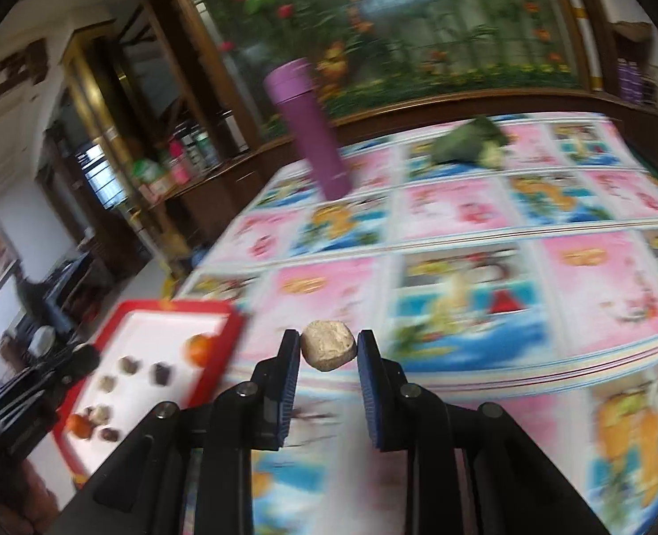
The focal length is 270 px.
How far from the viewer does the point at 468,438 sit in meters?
0.062

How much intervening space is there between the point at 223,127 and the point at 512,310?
1676 mm

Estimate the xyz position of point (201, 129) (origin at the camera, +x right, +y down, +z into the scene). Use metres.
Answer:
(-0.740, -0.803, 1.319)

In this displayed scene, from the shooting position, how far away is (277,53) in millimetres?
1021

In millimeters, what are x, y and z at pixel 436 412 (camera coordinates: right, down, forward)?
(31, 41, 66)

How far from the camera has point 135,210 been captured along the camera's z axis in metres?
1.861

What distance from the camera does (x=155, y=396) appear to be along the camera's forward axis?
0.217 m

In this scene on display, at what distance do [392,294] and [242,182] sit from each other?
138.6 cm

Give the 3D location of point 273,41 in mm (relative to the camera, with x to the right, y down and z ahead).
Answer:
(-269, -1105, 974)

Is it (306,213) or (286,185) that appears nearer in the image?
(306,213)

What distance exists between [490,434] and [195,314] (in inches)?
12.10

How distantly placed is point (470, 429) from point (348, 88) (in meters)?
1.362

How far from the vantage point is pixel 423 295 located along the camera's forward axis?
216 millimetres

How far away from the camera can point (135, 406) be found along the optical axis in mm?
211

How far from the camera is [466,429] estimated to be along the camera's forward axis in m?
0.063

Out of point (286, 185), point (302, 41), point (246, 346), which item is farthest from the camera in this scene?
point (302, 41)

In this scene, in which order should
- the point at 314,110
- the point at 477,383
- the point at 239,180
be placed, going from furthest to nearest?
the point at 239,180 > the point at 314,110 > the point at 477,383

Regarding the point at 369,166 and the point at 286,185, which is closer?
the point at 369,166

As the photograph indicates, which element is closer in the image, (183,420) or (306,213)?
(183,420)

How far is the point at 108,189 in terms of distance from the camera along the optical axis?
3.679 meters

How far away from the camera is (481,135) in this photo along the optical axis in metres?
0.313

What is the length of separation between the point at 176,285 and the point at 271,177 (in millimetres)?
1246

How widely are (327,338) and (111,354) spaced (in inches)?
14.97
